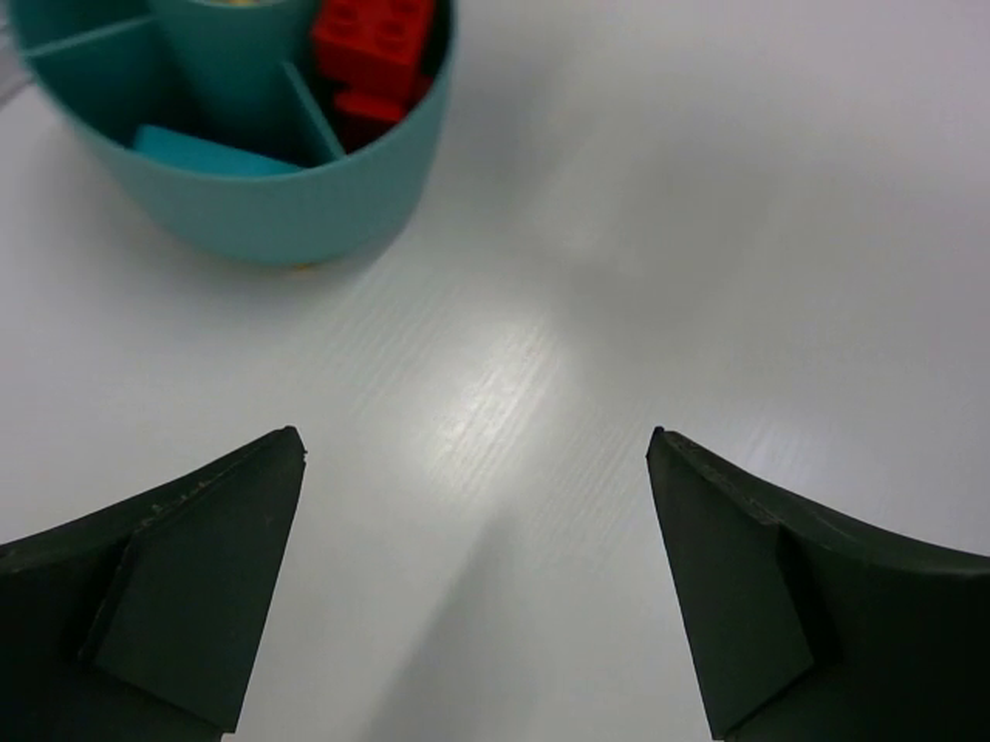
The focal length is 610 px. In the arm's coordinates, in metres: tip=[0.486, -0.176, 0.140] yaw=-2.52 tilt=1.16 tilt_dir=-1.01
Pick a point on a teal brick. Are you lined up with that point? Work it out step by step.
Teal brick: at (209, 150)
Going straight down, the gripper lands at: (449, 494)
Offset right in the image ≈ -0.094 m
Offset up in the image ≈ 0.121 m
Image right, in the arm's axes = (cos(yaw), sin(yaw)) = (cos(-2.52), sin(-2.52)) = (-0.813, -0.582)
Image up, in the arm's axes = (-sin(yaw), cos(yaw)) = (0.582, -0.813)
Move = offset right × image right + offset up × image up = -0.094 × (-0.813, -0.582) + 0.121 × (0.582, -0.813) = (0.147, -0.044) m
New position = tip + move = (0.486, -0.176) + (0.147, -0.044) = (0.633, -0.220) m
Distance to move = √(0.147² + (-0.044)²) = 0.153 m
Lined up (within 0.02 m)? 0.153 ≥ 0.02, so no
